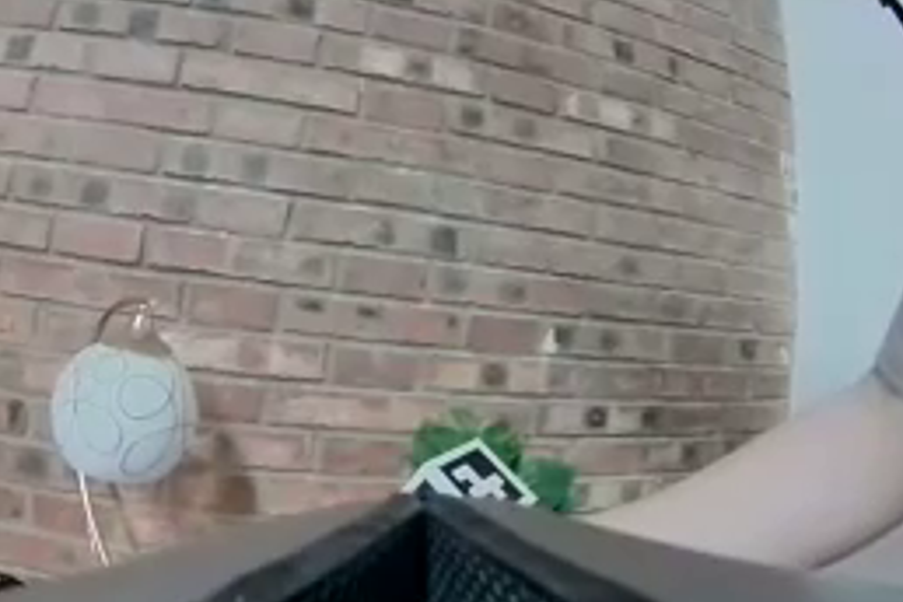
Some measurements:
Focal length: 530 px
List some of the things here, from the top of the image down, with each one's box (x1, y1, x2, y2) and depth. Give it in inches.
1. white round lamp: [52, 301, 196, 564], 15.5 in
2. green potted plant: [410, 410, 578, 514], 23.4 in

